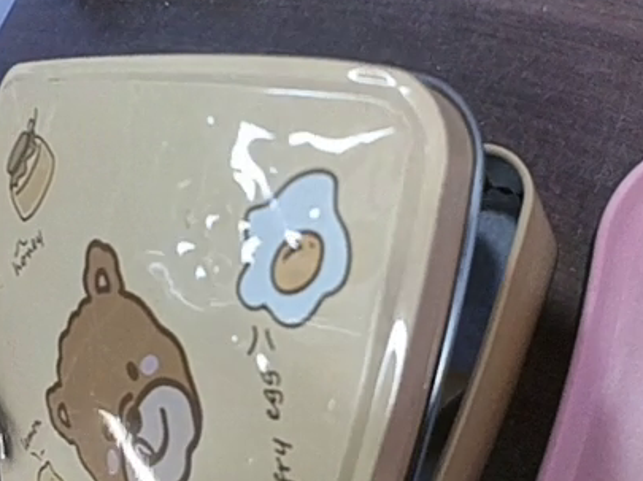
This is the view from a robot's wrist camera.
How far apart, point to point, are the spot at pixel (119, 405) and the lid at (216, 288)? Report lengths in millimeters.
About 37mm apart.

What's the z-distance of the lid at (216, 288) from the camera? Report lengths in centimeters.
It's 8.1cm away.

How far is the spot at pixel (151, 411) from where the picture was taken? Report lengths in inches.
I'd estimate 3.6in.

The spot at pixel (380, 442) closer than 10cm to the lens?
Yep

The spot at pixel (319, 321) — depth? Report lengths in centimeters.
Roughly 7.1cm.

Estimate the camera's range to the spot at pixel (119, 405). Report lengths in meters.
Depth: 0.096m.

